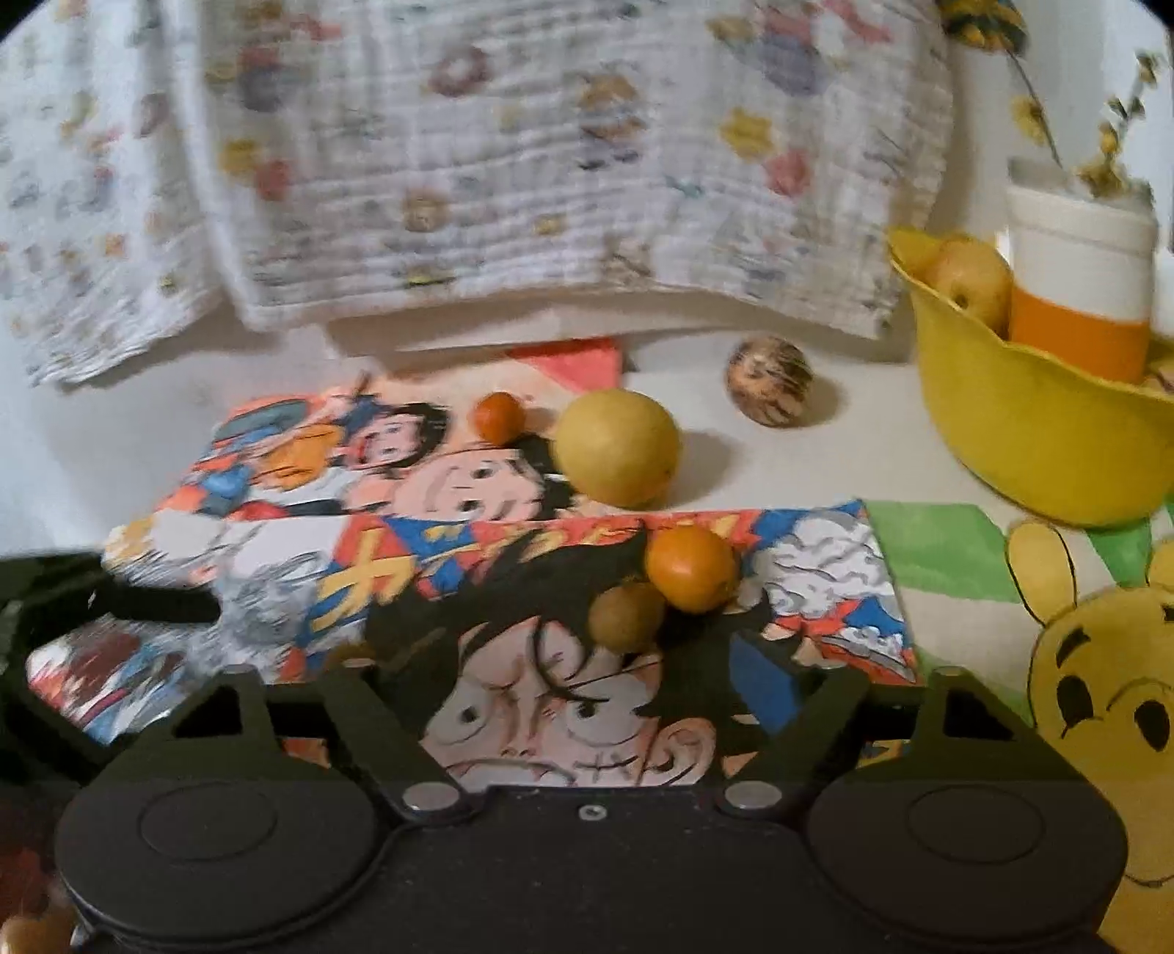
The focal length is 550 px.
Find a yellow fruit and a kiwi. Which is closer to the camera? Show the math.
Yellow fruit: pixel (617, 445), depth: about 24.2 cm
Kiwi: pixel (625, 617), depth: about 19.2 cm
Compare the depths: 19.2 < 24.2
Answer: kiwi
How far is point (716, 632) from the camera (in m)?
0.204
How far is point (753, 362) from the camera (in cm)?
28.5
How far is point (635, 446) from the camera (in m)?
0.241
